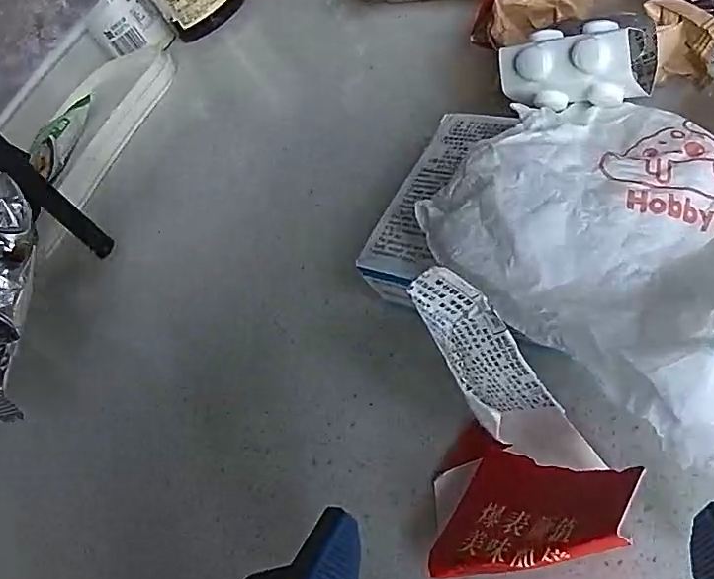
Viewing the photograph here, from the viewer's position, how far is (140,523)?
0.19 metres

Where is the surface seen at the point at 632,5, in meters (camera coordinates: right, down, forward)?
(0.103, -0.120, 0.210)

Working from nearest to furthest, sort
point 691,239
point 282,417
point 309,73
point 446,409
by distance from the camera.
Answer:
point 691,239, point 446,409, point 282,417, point 309,73

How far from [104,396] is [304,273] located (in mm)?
104

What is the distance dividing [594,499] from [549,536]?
1.2 cm

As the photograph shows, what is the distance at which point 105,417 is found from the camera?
0.756 feet

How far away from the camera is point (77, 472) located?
22.3cm

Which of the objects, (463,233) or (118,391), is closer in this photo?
(463,233)

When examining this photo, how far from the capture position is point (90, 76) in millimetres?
442

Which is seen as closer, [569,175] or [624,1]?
[569,175]

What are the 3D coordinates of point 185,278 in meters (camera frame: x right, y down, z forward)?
(-0.072, -0.006, 0.248)

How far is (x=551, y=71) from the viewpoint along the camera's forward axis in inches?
6.10

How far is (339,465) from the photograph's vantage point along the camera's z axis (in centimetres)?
16.4

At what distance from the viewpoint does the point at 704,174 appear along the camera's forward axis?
0.12 metres

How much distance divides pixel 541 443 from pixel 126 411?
0.17 m

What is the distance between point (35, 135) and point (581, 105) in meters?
0.43

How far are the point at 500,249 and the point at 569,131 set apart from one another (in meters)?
0.04

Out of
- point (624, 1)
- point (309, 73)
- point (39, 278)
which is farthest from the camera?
point (39, 278)

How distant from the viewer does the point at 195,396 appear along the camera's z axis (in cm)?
20.8

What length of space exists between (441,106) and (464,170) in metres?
0.10

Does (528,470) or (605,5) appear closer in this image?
(528,470)

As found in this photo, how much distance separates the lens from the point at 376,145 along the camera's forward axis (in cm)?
23.4

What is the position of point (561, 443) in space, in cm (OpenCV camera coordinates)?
(4.3, 3.3, 12.2)
